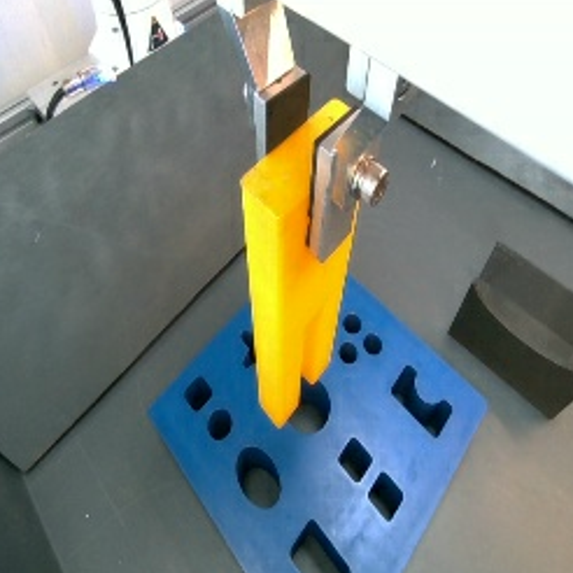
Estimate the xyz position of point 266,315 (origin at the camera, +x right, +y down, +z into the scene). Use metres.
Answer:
(-0.009, 0.010, 0.167)

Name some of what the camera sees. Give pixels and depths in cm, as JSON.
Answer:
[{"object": "blue block", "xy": [313, 464], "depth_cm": 32.1}]

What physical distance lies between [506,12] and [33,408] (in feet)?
1.457

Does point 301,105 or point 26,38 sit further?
point 26,38

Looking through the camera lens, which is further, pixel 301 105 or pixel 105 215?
pixel 105 215

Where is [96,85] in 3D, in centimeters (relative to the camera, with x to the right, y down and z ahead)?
(-30.7, -24.5, 58.0)

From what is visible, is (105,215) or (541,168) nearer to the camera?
(105,215)

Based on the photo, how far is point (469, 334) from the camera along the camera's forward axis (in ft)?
1.339

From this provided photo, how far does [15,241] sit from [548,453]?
555 mm

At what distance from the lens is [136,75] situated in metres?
0.408

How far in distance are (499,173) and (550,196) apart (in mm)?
70

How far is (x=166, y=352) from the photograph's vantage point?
430mm

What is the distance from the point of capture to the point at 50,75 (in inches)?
26.03

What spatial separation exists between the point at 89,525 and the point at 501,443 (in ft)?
1.366

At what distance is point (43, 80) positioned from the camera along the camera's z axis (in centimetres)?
64.6

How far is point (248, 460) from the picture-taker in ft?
1.138

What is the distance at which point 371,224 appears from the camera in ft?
1.690

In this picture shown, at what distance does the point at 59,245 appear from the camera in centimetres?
37.2
